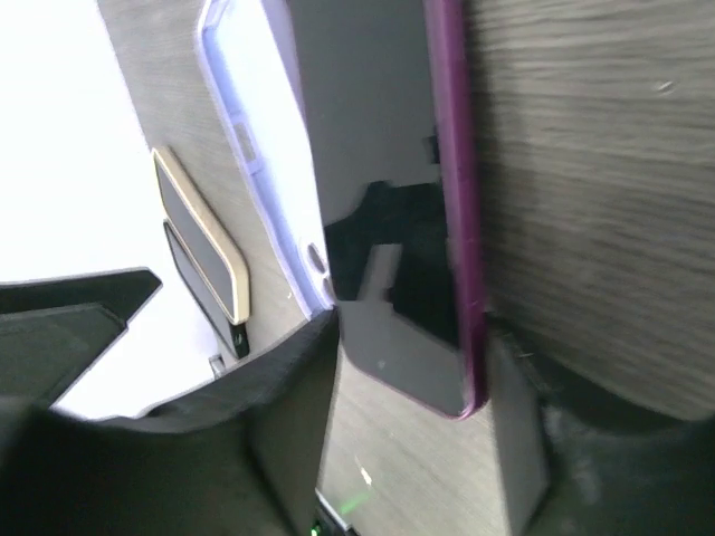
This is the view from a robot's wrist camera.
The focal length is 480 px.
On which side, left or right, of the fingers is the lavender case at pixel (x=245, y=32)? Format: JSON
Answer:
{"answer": "left"}
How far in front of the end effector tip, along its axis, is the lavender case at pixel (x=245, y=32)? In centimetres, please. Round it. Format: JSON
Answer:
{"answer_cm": 13}
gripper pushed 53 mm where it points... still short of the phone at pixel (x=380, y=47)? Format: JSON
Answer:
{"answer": false}
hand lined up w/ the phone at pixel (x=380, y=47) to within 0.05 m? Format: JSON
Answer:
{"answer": false}
